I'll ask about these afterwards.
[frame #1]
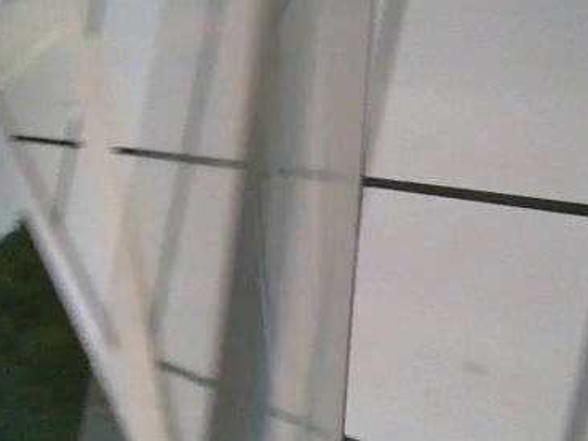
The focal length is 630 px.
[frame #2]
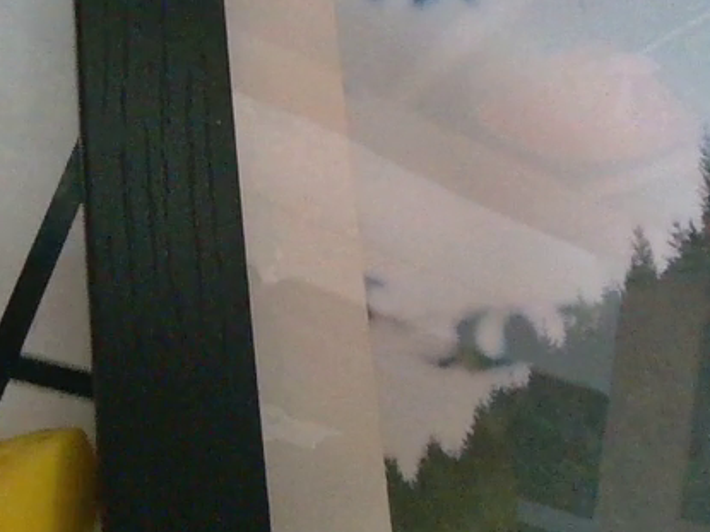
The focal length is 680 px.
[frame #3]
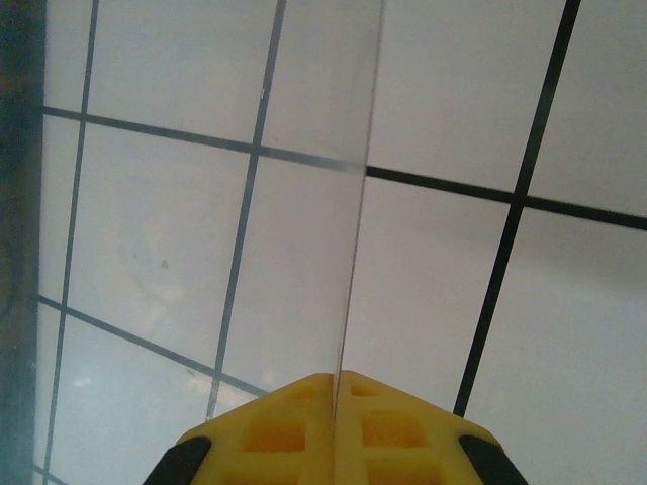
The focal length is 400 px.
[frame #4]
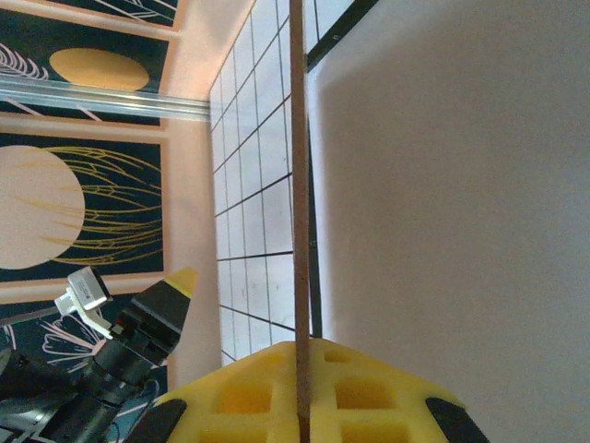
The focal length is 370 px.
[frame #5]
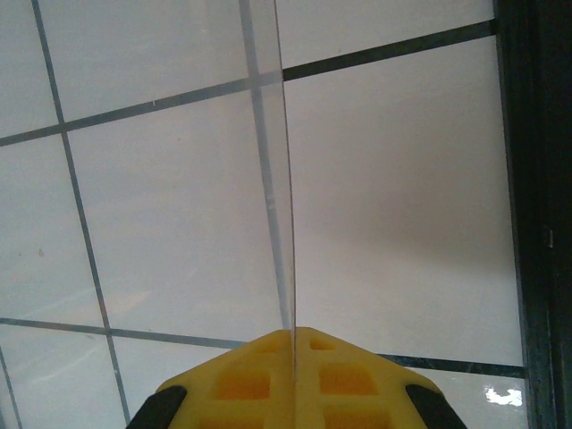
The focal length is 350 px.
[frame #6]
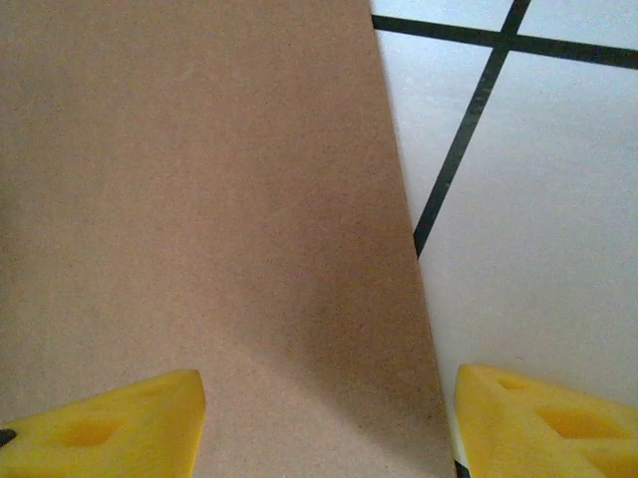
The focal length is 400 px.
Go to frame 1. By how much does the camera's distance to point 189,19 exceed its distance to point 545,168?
119 mm

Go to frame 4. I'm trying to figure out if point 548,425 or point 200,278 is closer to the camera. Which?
Point 548,425

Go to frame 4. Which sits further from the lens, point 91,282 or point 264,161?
Point 264,161

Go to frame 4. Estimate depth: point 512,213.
205 mm

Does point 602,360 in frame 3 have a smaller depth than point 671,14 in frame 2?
Yep

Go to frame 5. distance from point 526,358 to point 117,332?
170 mm

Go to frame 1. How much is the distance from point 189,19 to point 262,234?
123 mm

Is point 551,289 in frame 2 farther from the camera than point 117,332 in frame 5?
Nope

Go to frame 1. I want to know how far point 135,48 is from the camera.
351 mm

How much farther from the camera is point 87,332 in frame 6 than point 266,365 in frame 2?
55 mm

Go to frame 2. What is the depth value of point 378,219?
121 mm

